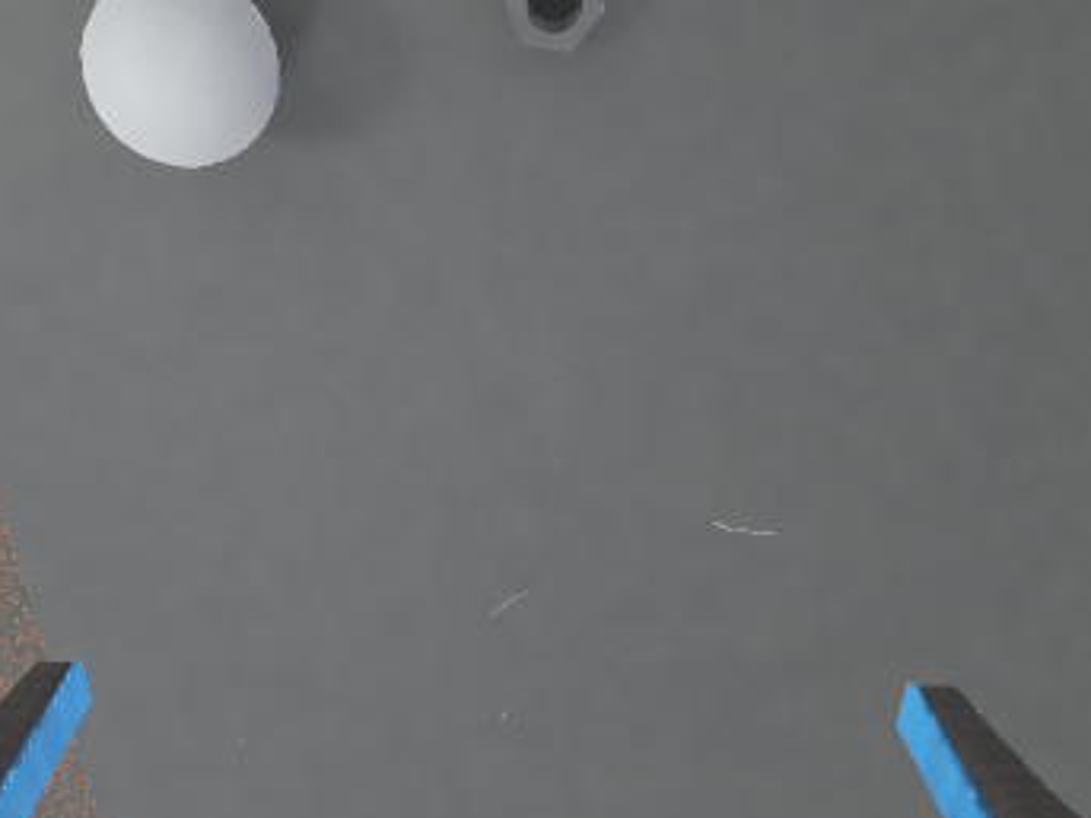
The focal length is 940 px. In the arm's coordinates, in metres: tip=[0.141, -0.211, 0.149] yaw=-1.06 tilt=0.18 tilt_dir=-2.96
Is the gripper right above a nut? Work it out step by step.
Nut: pixel (561, 30)
Where the gripper would land: (537, 107)
Gap right in the picture ≈ 0.007 m
Gap up in the picture ≈ 0.027 m
Picture right, in the arm's axes = (cos(yaw), sin(yaw)) = (cos(-1.06), sin(-1.06)) = (0.489, -0.872)
Picture up, in the arm's axes = (-sin(yaw), cos(yaw)) = (0.872, 0.489)
Move = gap right · picture right + gap up · picture up = 0.007 · (0.489, -0.872) + 0.027 · (0.872, 0.489) = (0.027, 0.007) m
Target = tip + move = (0.141, -0.211) + (0.027, 0.007) = (0.168, -0.204) m
Distance to move = √(0.027² + 0.007²) = 0.028 m
Lined up (within 0.02 m)? 0.028 ≥ 0.02, so no
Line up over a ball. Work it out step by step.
Ball: pixel (179, 65)
Where the gripper would land: (537, 107)
Gap right in the picture ≈ -0.097 m
Gap up in the picture ≈ 0.028 m
Picture right, in the arm's axes = (cos(yaw), sin(yaw)) = (cos(-1.06), sin(-1.06)) = (0.489, -0.872)
Picture up, in the arm's axes = (-sin(yaw), cos(yaw)) = (0.872, 0.489)
Move = gap right · picture right + gap up · picture up = -0.097 · (0.489, -0.872) + 0.028 · (0.872, 0.489) = (-0.023, 0.098) m
Target = tip + move = (0.141, -0.211) + (-0.023, 0.098) = (0.118, -0.113) m
Distance to move = √((-0.023)² + 0.098²) = 0.101 m
Lined up to begin with (within 0.02 m)? 0.101 ≥ 0.02, so no
